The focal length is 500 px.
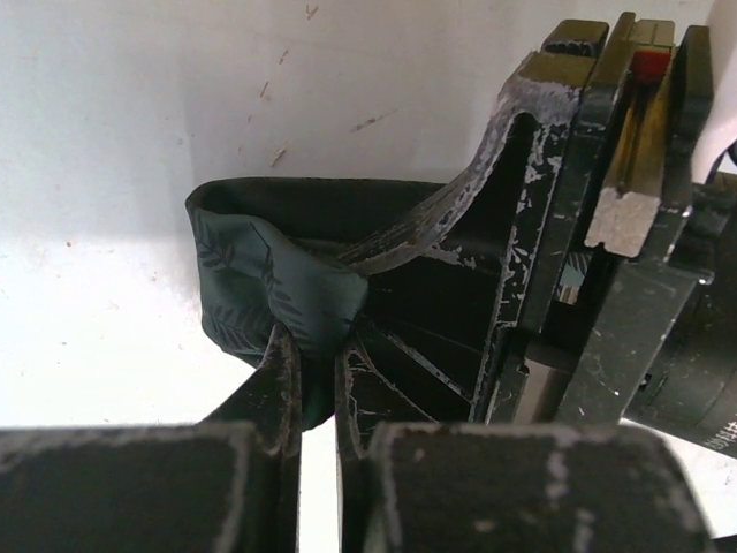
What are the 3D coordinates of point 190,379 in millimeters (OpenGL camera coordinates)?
(-69, -40, -186)

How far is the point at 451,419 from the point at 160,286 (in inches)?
4.22

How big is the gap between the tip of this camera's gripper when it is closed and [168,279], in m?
0.062

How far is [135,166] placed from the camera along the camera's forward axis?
150 millimetres

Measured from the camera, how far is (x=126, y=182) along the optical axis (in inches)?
5.94

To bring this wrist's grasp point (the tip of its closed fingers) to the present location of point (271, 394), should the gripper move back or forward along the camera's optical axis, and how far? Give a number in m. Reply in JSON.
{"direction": "back", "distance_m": 0.059}

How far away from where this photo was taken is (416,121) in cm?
17.2

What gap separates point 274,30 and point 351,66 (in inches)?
1.03

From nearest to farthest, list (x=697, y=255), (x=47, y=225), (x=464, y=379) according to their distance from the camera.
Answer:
(x=697, y=255) < (x=464, y=379) < (x=47, y=225)

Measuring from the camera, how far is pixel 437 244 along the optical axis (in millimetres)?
105

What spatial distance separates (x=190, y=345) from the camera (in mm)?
181

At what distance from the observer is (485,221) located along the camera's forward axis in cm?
9.9

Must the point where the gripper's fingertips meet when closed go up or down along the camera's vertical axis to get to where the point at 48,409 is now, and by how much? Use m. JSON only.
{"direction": "down", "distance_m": 0.031}

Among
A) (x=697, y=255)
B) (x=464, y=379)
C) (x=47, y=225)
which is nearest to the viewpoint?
(x=697, y=255)

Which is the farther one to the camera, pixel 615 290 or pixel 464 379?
pixel 464 379

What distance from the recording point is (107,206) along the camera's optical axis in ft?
0.499

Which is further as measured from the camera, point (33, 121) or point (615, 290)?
point (33, 121)

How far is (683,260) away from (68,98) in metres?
0.154

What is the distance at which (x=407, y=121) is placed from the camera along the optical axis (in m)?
0.170

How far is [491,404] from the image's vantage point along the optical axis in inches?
4.36

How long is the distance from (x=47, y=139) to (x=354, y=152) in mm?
95

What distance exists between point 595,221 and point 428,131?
0.372 feet

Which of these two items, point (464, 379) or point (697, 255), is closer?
point (697, 255)

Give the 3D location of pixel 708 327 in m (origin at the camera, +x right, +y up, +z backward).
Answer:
(0.059, -0.009, -0.090)

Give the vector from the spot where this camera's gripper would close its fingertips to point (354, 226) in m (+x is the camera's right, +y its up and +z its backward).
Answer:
(0.008, 0.035, -0.020)

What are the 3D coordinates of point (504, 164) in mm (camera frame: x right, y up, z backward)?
(24, 20, -88)
